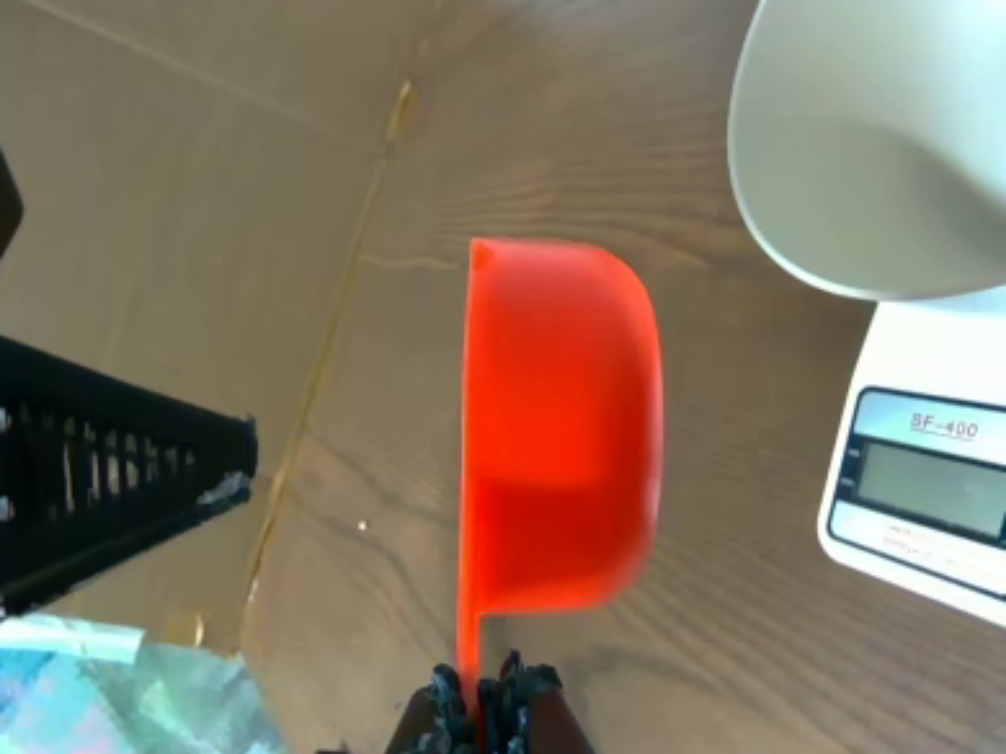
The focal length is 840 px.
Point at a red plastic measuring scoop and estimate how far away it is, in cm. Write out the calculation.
Pixel: (563, 393)
Edges: (558, 610), (566, 243)
Apparent size = √((566 - 558)² + (610 - 243)²) = 367 px
Physical size ≈ 4.4 cm
Depth = focal length × physical size / apparent size = 840 × 4.4 / 367 = 10.1 cm
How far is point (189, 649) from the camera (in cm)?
96.3
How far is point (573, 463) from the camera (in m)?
0.093
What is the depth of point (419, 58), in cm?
92.4
